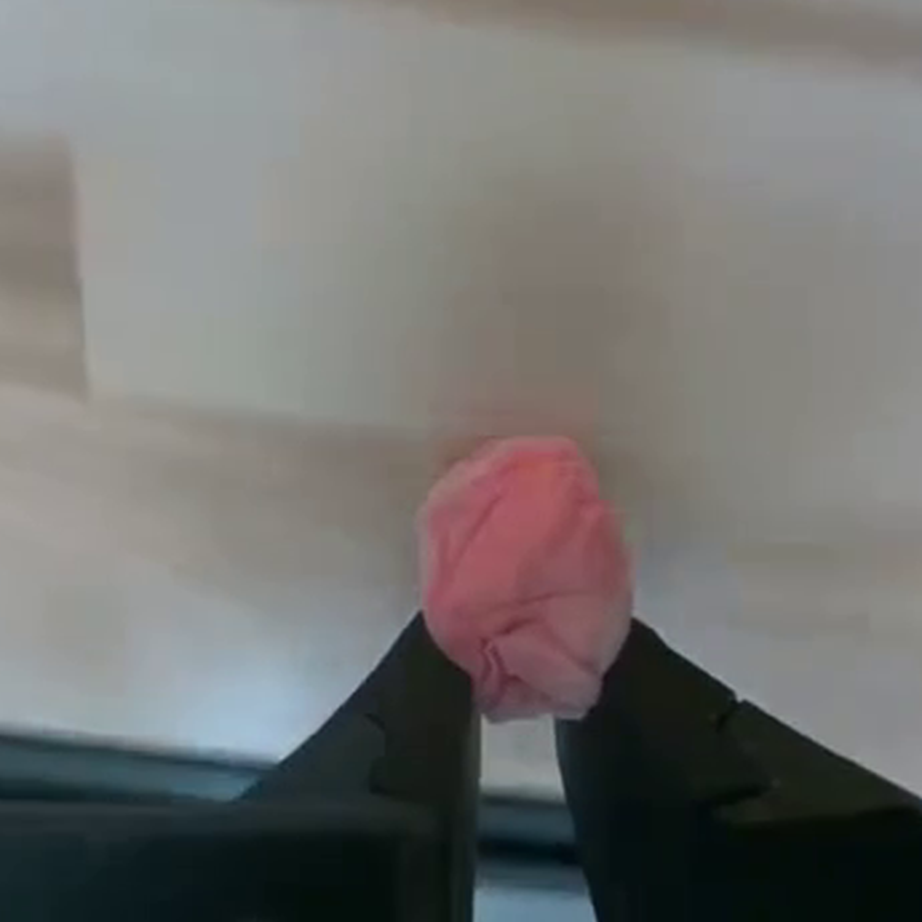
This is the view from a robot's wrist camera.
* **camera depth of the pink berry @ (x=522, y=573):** 0.084 m.
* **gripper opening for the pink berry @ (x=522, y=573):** 0.021 m.
